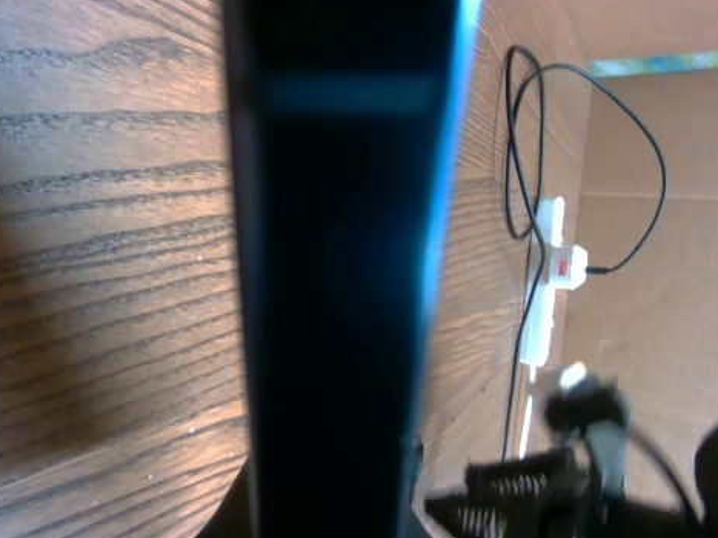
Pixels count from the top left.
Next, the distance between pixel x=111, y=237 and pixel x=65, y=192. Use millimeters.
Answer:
17 mm.
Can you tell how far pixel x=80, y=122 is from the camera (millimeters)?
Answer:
119 mm.
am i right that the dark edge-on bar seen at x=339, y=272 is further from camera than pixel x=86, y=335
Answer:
Nope.
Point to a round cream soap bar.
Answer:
There isn't a round cream soap bar in this view.
